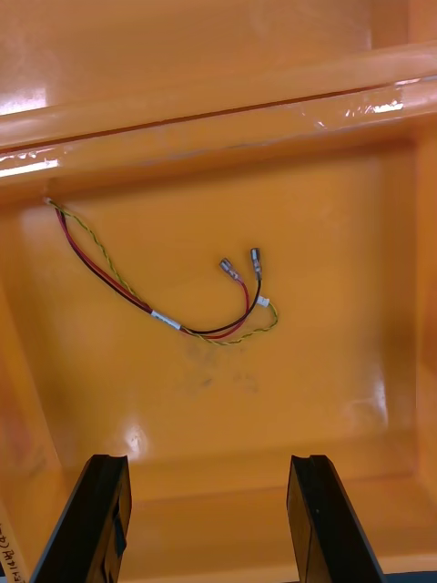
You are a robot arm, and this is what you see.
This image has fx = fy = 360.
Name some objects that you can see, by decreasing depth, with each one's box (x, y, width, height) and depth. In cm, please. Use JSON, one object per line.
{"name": "wire harness", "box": [45, 198, 234, 148], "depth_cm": 26.8}
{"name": "orange plastic bin", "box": [0, 0, 437, 583], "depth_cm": 17.3}

